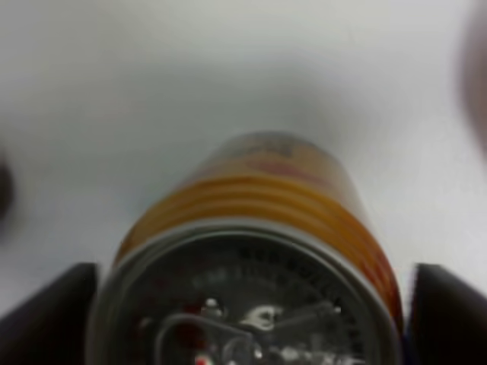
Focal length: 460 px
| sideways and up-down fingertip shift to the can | 0.5 centimetres to the left, 3.7 centimetres up. |
